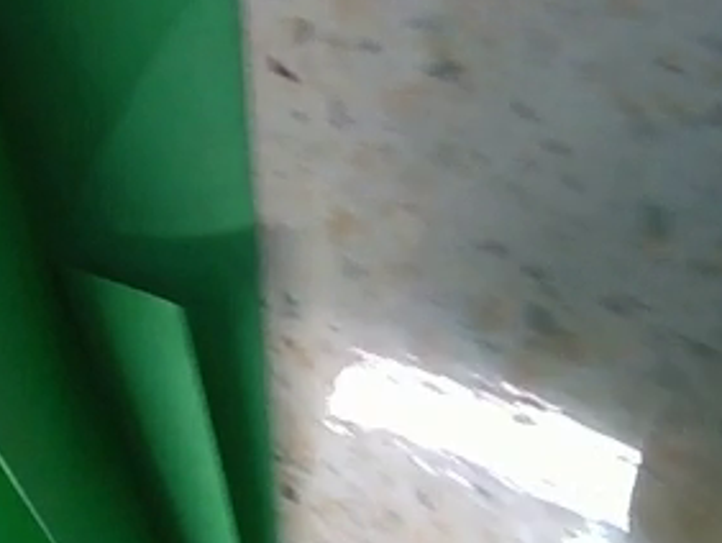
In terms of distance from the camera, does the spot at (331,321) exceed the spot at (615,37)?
Yes

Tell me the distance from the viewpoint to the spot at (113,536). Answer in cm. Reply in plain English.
The spot at (113,536) sits about 13.0 centimeters away.

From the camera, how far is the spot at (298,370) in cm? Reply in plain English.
The depth is 12.7 centimeters.

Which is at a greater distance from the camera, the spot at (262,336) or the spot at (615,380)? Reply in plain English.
It would be the spot at (262,336).

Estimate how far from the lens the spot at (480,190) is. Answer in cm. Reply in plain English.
Around 10.7 centimeters.

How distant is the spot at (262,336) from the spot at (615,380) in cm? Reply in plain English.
I get 4.5 centimeters.

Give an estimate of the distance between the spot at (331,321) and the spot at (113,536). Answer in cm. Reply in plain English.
Close to 4.2 centimeters.

